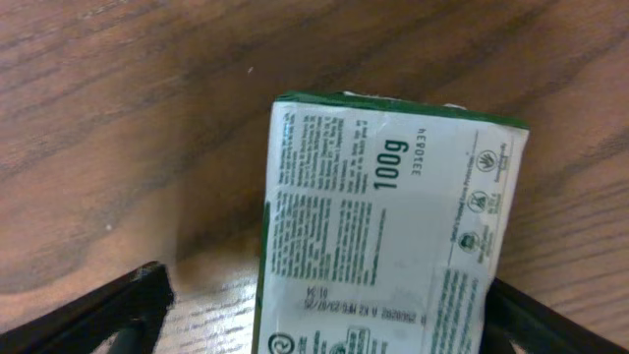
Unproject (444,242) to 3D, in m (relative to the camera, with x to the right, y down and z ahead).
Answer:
(0.028, 0.014, 0.068)

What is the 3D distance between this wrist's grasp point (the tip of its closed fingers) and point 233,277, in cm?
2.7

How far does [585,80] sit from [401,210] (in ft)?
0.23

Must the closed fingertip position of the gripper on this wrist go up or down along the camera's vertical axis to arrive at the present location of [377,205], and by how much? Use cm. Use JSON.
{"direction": "up", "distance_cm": 2.9}

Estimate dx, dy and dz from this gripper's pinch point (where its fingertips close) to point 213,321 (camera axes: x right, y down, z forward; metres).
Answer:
(-0.033, 0.014, 0.011)

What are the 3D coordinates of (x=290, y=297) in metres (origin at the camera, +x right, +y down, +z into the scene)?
(-0.005, 0.027, 0.072)

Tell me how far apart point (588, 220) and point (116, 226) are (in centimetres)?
14.6

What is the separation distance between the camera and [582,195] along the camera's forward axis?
0.299ft

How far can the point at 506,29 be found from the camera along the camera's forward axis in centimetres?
8.7

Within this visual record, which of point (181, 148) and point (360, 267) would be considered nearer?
point (360, 267)

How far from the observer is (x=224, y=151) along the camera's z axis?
98 millimetres

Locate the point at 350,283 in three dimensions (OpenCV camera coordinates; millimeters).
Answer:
(9, 24, 71)

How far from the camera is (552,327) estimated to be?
0.06 m

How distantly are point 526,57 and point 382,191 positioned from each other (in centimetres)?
6.1

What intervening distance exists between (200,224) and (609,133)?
4.84 inches

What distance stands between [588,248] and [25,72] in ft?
0.59

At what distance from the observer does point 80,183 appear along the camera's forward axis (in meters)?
0.10

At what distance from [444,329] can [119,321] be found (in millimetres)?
74

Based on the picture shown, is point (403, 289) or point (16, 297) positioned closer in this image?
point (403, 289)

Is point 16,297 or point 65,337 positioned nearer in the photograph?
point 65,337

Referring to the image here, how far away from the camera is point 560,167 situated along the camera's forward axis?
9.1 cm

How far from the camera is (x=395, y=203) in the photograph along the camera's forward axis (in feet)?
0.22

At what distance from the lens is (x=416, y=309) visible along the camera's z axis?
0.07m

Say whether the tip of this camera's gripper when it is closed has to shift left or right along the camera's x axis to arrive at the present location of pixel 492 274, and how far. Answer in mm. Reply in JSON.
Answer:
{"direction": "right", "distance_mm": 40}

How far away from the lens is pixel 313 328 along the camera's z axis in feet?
0.24
